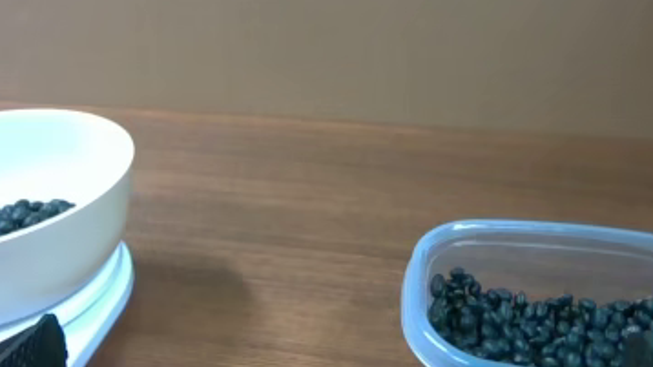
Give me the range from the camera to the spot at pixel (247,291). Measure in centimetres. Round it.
Approximately 40 cm.
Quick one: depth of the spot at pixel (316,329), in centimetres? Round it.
Approximately 37 cm.
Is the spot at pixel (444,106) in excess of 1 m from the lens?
No.
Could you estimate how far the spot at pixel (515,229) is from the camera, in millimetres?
Approximately 329 mm.
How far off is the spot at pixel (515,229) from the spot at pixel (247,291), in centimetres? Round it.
Approximately 18 cm.
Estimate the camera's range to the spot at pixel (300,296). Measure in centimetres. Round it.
Approximately 39 cm.
